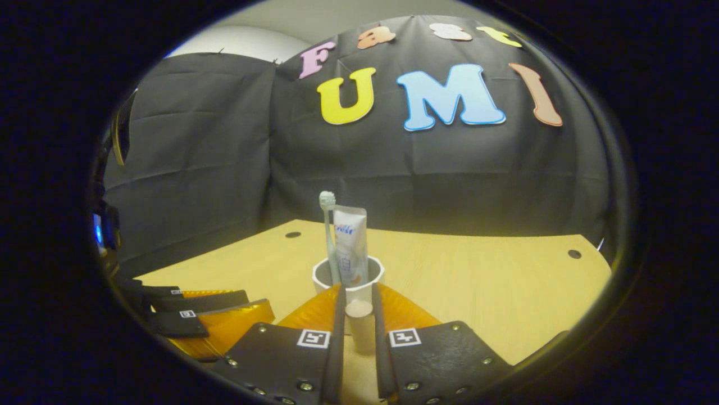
How far away does the surface at (463, 318) sit from the point where this was shot? Use a full sentence.
The camera's distance to the surface at (463, 318) comes out to 178 millimeters.
How far away does the surface at (236, 230) sit from the point where this was shot? Use a full sentence.
The camera's distance to the surface at (236, 230) comes out to 882 millimeters.
How far away does the surface at (378, 191) sit from the point where this was shot? Use a full sentence.
The camera's distance to the surface at (378, 191) comes out to 679 millimeters.
